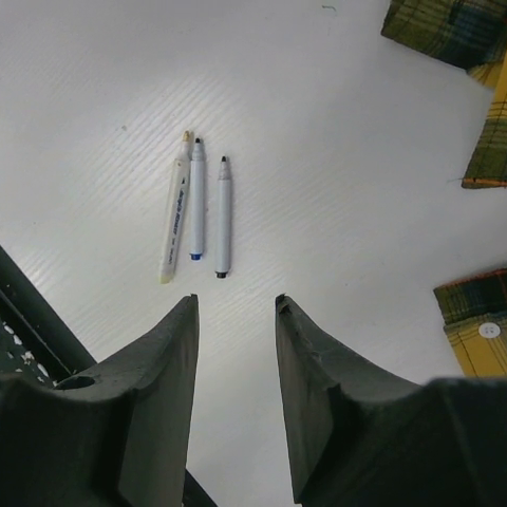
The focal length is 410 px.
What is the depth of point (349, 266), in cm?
28.7
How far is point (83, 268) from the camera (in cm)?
33.1
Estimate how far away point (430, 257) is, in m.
0.275
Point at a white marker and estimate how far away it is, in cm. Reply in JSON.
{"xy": [182, 164], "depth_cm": 28.7}
